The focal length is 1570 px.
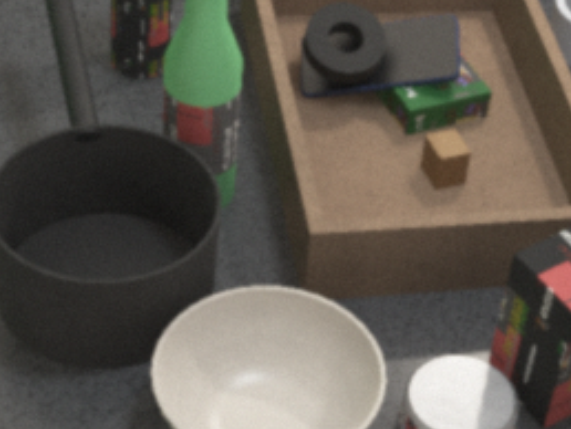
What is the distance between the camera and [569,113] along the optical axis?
1.32 meters

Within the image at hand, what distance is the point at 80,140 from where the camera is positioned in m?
1.23

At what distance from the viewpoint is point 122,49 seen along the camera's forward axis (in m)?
1.40

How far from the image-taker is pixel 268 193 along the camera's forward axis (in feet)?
4.35

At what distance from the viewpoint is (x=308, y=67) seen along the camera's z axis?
1418 millimetres

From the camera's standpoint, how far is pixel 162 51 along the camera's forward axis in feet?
4.61

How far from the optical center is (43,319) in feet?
3.77

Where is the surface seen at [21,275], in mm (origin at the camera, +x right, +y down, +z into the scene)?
(-185, 43, 1130)

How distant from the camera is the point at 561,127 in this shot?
1348 mm

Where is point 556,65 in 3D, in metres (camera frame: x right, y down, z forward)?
(0.238, -0.131, 1.360)

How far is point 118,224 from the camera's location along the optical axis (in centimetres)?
128.1
